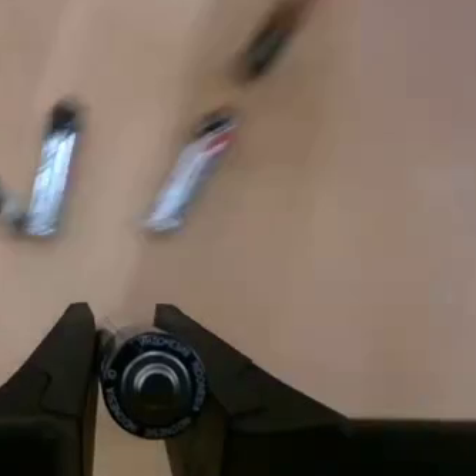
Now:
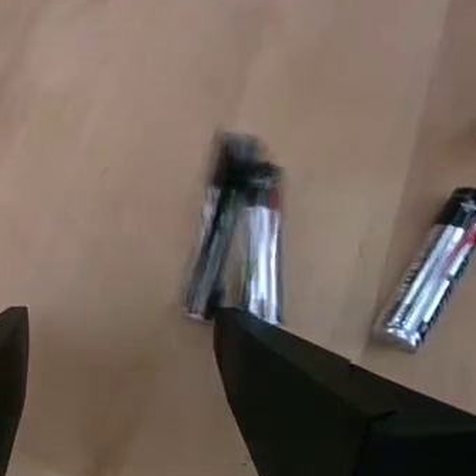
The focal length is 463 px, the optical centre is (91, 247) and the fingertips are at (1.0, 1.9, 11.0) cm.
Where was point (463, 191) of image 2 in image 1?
[212, 113]
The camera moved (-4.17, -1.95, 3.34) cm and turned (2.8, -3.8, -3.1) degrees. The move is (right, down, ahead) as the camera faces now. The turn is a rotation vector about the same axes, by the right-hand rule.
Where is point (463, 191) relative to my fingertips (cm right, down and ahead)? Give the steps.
In image 1: (212, 113)
Lens distortion: small
Without the rotation = (212, 113) rotated by (-2.8, 3.8, 3.1) degrees = (250, 142)
Disparity in x = 250 - 463 = -213 px
Pixels from centre = 250 - 91 = 159 px
Depth = (focal length * move right - pixels from centre * move ahead) / disparity = (463 * (-4.17) - 159 * 3.34) / (-213) = (-1930.71 - 531.06) / (-213) = -2461.77 / (-213) = 11.6 cm
Right of the camera ≈ 9.5 cm
Down from the camera ≈ -1.4 cm
Offset = (right, down, depth) - fingertips = (9.5, -1.4, 11.6) - (1.0, 1.9, 11.0) = (8.5, -3.3, 0.6) cm
Between the fingers? no
